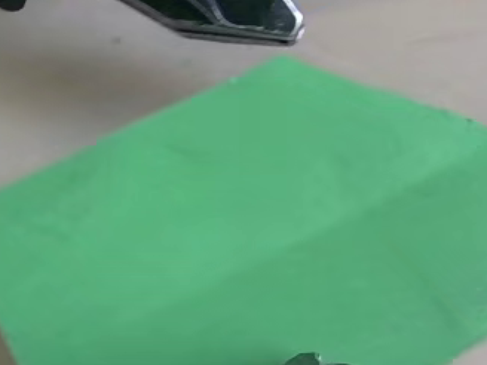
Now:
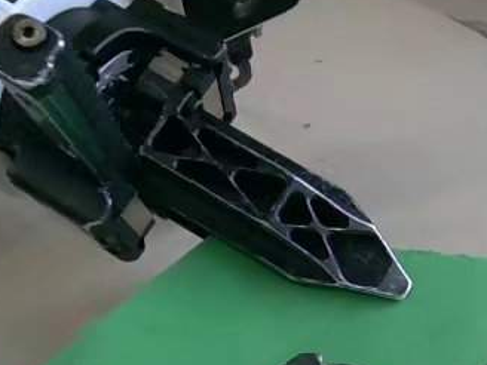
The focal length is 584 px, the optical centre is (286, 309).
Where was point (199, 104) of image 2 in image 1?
moved
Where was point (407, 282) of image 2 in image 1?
moved
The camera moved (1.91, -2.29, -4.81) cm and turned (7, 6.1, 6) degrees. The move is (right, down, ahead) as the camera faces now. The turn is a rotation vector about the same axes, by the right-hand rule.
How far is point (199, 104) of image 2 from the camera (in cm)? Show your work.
Same point in image 1: it moved, so can't triangulate
Estimated depth ≈ 15.7 cm
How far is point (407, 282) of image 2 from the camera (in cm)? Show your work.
Same point in image 1: it moved, so can't triangulate
Estimated depth ≈ 15.4 cm
